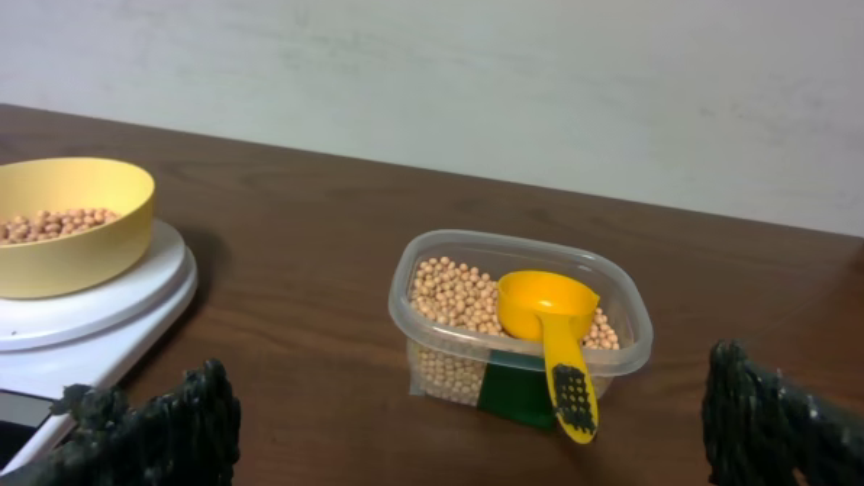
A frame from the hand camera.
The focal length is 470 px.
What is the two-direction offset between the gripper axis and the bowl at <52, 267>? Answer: Left: 22.6 centimeters and down: 5.1 centimeters.
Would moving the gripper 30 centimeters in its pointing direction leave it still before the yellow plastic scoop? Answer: No.
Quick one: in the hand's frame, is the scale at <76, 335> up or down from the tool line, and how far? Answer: Down: 9.1 centimeters.
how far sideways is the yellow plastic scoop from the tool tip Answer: Right: 4.5 centimeters.
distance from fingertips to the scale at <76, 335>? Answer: 27.9 centimeters.
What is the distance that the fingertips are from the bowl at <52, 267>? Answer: 27.8 centimeters.
